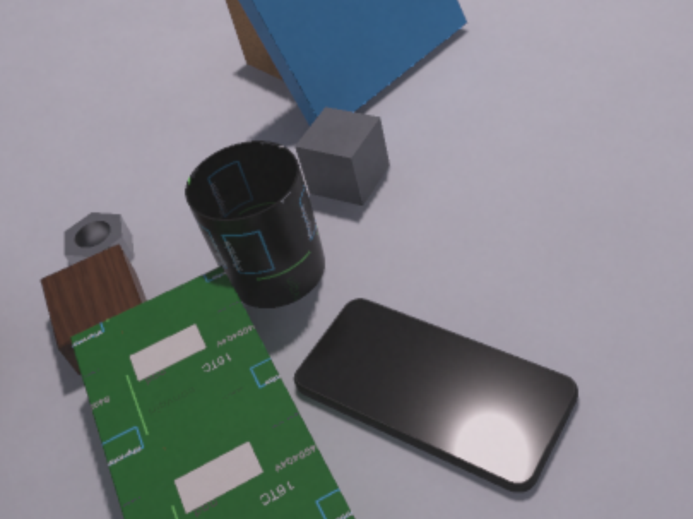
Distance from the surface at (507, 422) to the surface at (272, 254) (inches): 6.2
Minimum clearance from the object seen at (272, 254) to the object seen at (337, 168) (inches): 1.4
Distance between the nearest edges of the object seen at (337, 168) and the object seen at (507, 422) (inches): 3.3
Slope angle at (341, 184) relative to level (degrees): 90
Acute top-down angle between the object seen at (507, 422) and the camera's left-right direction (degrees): 33
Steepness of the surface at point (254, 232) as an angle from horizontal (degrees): 90
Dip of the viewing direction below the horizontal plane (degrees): 46
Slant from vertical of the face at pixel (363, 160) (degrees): 1
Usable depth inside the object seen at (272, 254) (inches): 2.9
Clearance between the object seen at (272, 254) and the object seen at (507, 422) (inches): 1.2
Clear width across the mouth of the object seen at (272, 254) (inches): 2.5
